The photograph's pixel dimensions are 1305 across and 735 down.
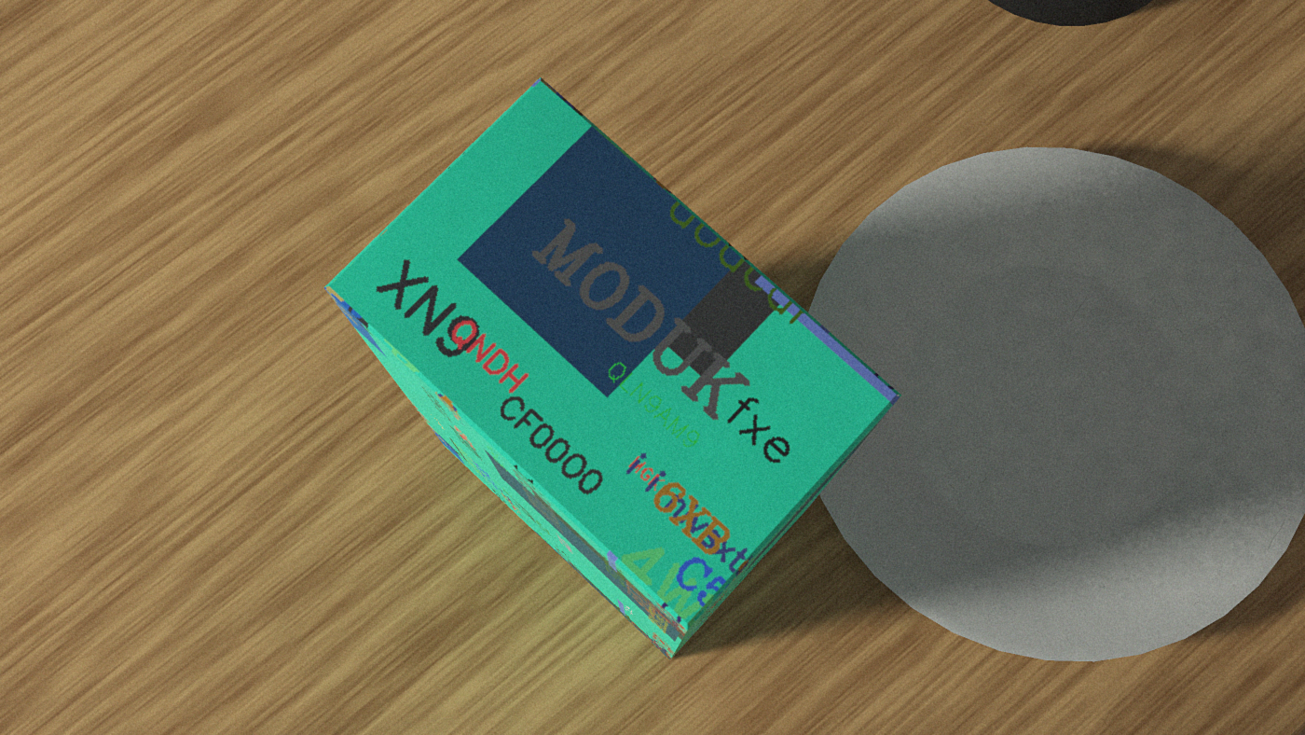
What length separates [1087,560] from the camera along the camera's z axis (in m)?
0.418

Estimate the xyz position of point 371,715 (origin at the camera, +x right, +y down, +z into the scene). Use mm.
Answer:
(-81, 101, 413)

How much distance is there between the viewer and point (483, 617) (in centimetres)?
42.0

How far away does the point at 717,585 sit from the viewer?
0.838 ft

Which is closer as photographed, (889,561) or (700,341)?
(700,341)

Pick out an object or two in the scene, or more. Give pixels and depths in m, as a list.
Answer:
- box (609,364): 0.265 m

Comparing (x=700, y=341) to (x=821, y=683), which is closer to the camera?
(x=700, y=341)

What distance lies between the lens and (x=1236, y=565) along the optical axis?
1.340 ft

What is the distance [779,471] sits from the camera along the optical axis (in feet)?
0.854

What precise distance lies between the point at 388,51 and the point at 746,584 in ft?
0.671

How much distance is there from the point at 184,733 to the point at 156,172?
0.173 m

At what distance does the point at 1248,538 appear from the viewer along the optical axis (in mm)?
411

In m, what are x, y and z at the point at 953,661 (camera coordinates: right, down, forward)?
(0.088, 0.086, 0.418)

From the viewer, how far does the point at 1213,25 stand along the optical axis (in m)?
0.465

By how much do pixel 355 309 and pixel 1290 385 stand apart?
28.9 centimetres

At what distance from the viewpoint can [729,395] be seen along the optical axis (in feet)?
0.864

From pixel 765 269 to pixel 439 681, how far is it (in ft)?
0.521
